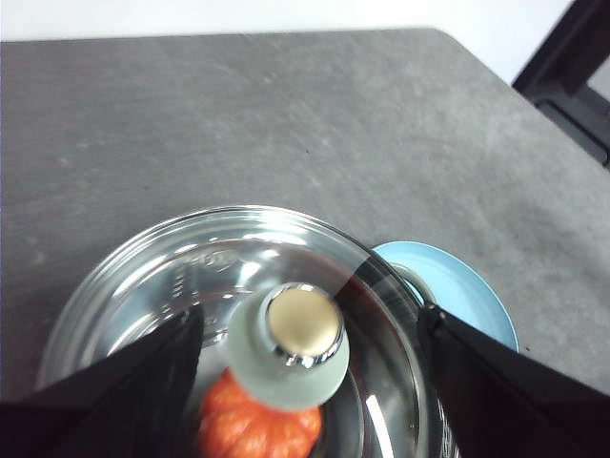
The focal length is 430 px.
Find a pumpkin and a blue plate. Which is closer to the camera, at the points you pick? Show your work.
Pumpkin: at (240, 426), depth ≈ 26.4 cm
Blue plate: at (462, 293), depth ≈ 52.4 cm
Compare the depths: 26.4 < 52.4
Closer: pumpkin
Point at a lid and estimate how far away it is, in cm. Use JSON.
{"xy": [214, 258], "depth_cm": 32.4}
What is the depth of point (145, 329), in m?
0.29
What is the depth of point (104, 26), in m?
0.60
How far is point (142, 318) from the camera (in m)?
0.28
